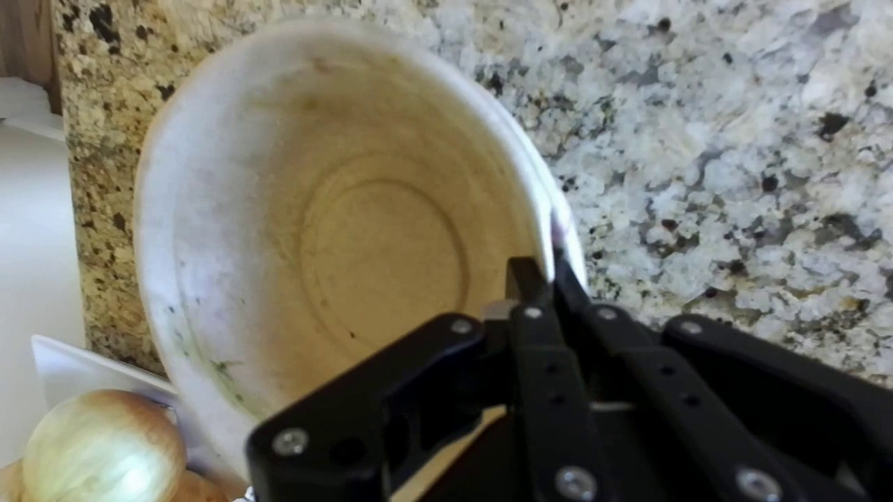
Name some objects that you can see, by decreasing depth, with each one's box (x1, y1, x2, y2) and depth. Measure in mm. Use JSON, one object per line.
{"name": "white tray", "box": [31, 335, 247, 499], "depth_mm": 350}
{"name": "yellow onion", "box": [22, 390, 186, 502], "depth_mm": 298}

